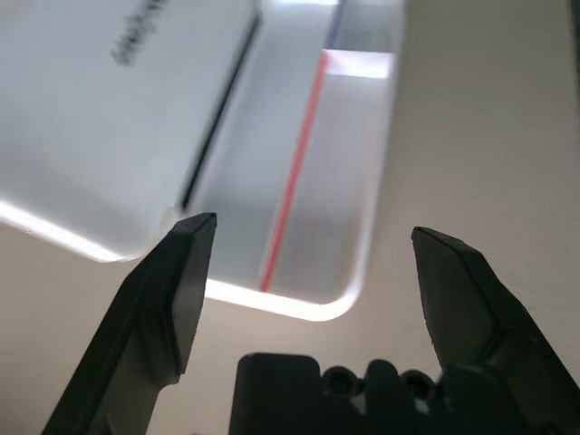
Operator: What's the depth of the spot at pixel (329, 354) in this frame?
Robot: 15.1 centimeters
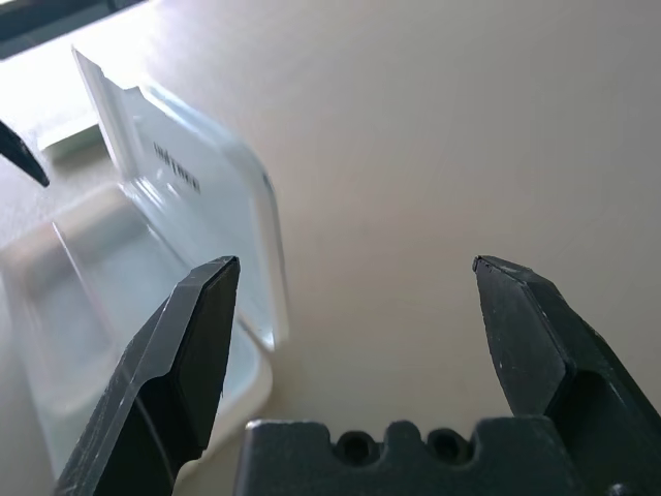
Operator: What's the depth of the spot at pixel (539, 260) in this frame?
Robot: 21.6 centimeters
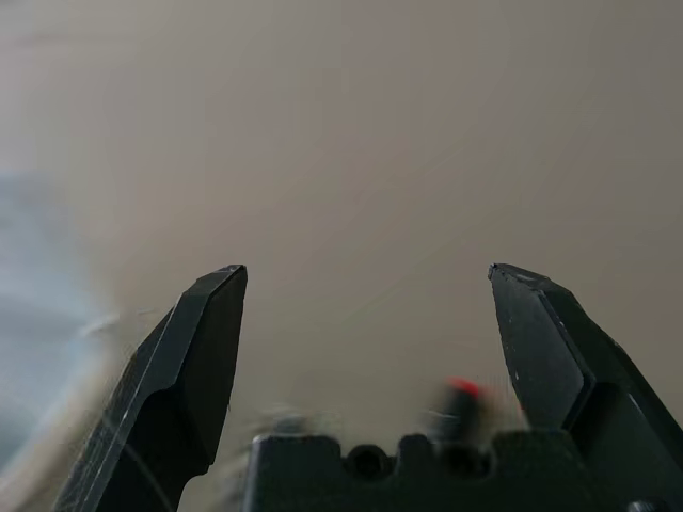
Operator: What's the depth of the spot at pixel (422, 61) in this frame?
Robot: 41.5 centimeters
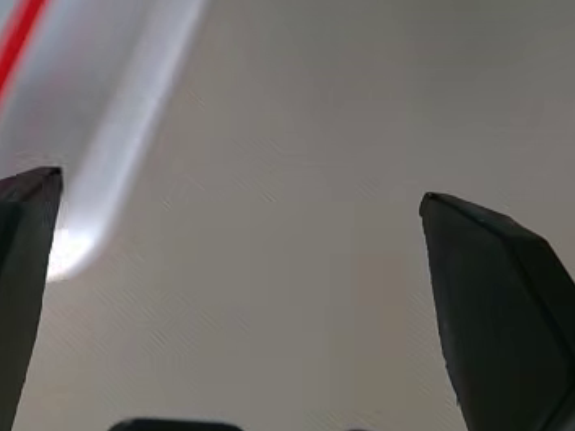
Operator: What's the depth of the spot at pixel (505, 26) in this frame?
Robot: 15.2 centimeters
